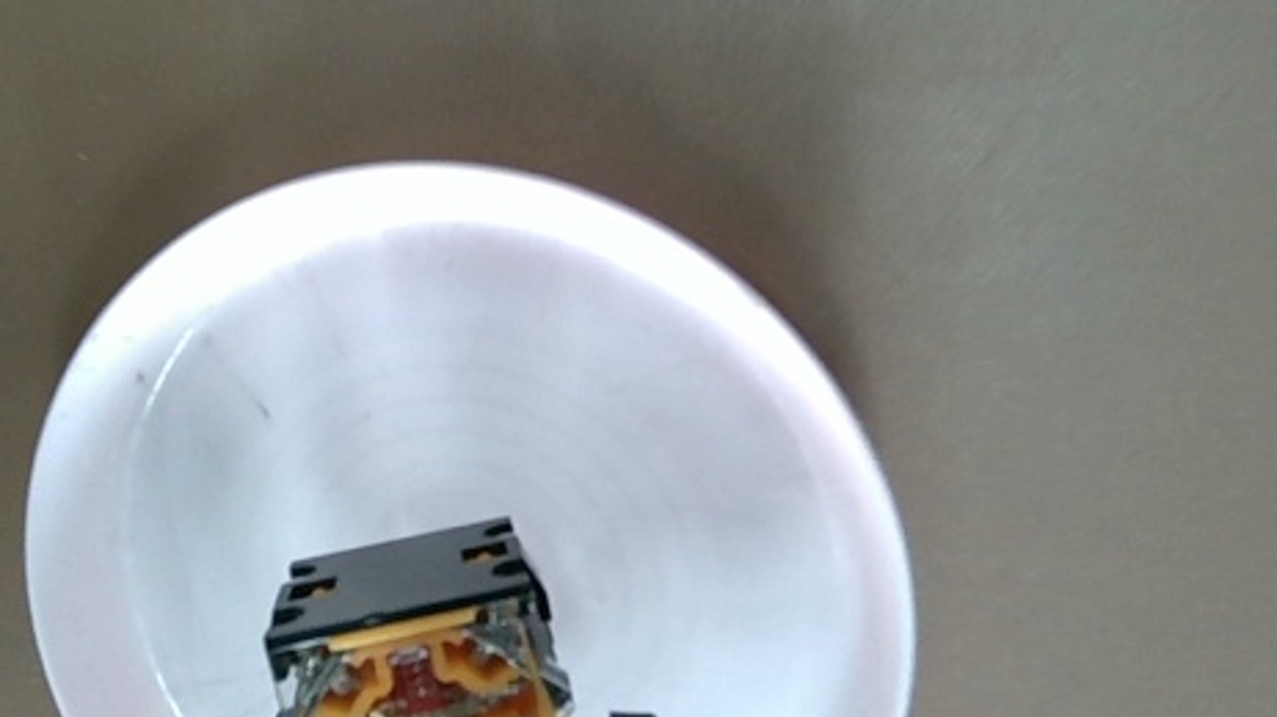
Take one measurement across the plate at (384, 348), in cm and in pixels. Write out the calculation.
Physical size: about 17.8 cm
Opposite edges: (33, 472), (902, 546)
Size in pixels = sqrt((902 - 33)^2 + (546 - 472)^2) = 872 px
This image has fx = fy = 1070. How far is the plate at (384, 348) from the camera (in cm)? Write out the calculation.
Distance from the camera = focal length * physical size / size in pixels = 1070 * 17.8 / 872 = 21.8 cm
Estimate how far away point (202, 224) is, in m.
0.209
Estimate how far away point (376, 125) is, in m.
0.213
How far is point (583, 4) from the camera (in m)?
0.200
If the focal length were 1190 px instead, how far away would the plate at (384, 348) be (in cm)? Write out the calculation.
Distance from the camera = focal length * physical size / size in pixels = 1190 * 17.8 / 872 = 24.3 cm
